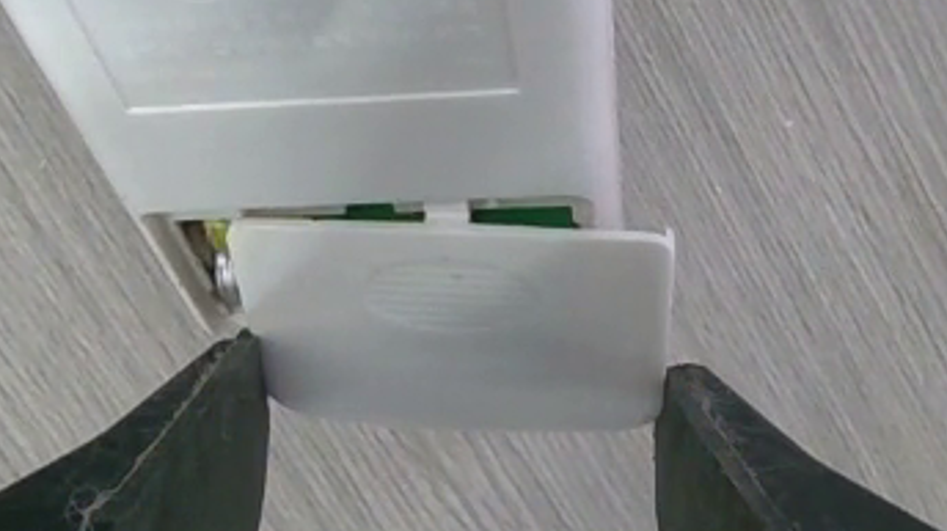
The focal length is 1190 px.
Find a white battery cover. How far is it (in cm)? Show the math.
Position in the image: (452, 320)
Edges: (238, 310), (667, 338)
Size in the image = √((667 − 238)² + (338 − 310)²) = 430 px
Real size ≈ 5.1 cm
Depth = focal length × real size ÷ size in the image = 1190 × 5.1 ÷ 430 = 14.1 cm
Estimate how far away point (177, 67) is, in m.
0.107
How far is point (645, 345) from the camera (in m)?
0.142
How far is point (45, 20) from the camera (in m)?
0.105
